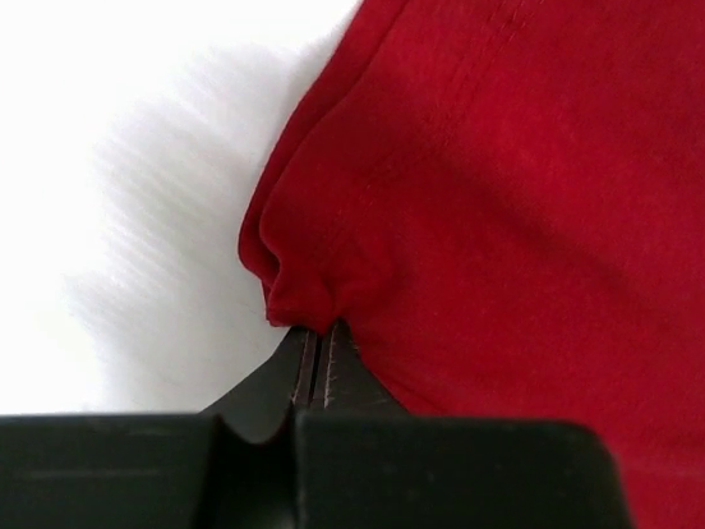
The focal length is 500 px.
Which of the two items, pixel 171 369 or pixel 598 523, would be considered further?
pixel 171 369

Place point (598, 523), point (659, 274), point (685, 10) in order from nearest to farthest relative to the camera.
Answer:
point (598, 523)
point (685, 10)
point (659, 274)

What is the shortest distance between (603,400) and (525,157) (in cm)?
8.0

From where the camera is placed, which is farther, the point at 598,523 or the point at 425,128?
the point at 425,128

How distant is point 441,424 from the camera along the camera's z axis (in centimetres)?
3.5

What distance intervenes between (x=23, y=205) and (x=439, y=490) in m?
0.139

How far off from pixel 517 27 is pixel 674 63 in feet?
0.121

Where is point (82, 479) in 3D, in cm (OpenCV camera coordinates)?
(-1.8, 1.4, 3.2)

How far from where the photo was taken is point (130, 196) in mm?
130

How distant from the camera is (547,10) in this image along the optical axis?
0.367 ft

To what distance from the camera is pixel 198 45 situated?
0.115m

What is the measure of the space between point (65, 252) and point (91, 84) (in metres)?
0.047

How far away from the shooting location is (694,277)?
0.445ft

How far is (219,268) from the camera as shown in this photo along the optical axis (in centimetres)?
13.9

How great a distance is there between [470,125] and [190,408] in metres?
0.120

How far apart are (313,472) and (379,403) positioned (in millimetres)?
52

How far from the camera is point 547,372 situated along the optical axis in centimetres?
14.7

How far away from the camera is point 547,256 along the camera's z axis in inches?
5.24

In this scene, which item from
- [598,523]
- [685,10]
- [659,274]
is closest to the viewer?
[598,523]

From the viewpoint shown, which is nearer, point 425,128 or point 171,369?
point 425,128

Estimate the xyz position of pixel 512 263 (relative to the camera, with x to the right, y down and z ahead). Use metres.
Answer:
(0.043, 0.000, 0.135)

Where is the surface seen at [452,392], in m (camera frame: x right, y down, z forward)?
(0.030, 0.038, 0.150)

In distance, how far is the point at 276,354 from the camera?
11.2cm
